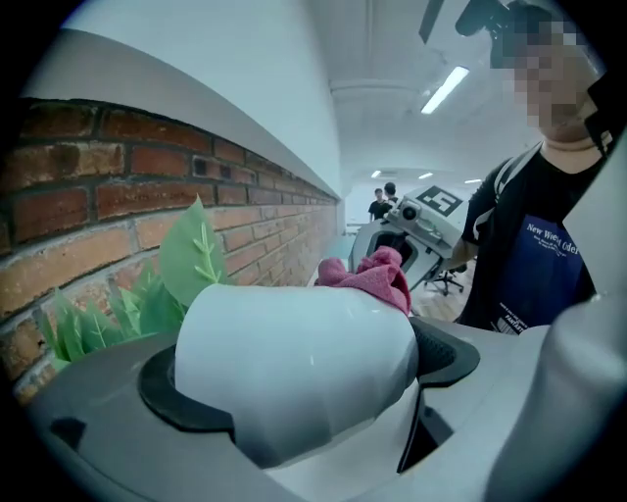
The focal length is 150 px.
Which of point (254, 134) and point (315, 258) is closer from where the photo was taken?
point (254, 134)

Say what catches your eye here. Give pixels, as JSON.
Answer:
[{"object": "dark shirt", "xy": [534, 266]}]

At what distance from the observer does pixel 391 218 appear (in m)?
0.200

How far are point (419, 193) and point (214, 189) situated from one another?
410 millimetres

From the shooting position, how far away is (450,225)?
14.8 cm

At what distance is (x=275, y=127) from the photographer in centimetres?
27.4

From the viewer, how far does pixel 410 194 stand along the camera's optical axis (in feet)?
0.620

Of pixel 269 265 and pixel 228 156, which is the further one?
pixel 269 265

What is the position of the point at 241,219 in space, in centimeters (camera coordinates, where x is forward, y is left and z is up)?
(39.5, 22.6, 9.1)

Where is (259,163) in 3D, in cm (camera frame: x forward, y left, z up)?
(45.0, 21.0, 30.3)

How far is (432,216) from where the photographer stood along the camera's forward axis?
0.538 feet

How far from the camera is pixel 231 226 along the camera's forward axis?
0.358 metres

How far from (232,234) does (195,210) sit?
30.9cm

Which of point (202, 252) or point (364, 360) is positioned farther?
point (202, 252)

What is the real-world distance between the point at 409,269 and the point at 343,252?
1.708 m

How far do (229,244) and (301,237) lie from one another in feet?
1.941

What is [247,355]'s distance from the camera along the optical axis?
46 millimetres

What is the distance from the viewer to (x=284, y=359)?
47mm
